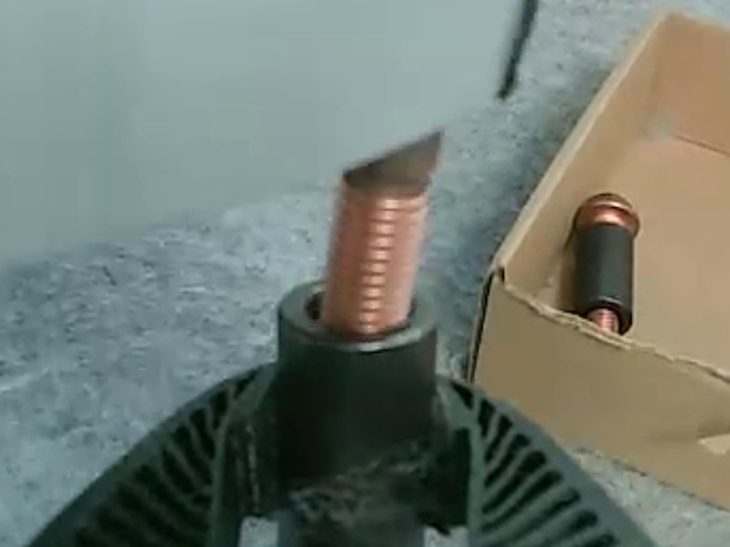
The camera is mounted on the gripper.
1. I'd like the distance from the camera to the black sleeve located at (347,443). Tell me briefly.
Looks like 10.4 cm.
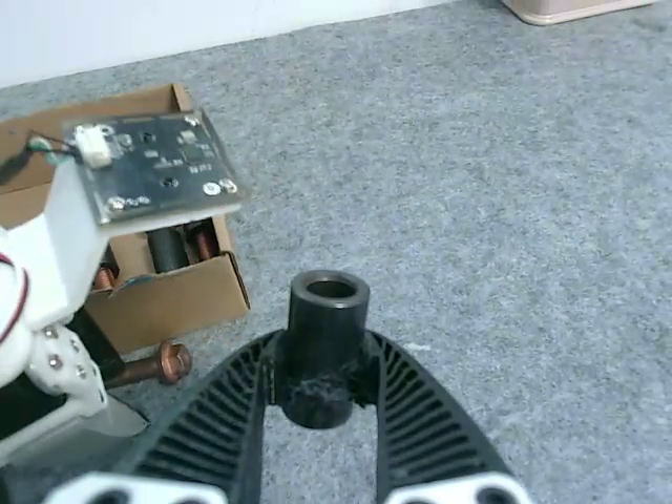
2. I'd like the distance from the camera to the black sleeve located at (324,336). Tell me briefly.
Looks like 11.1 cm.
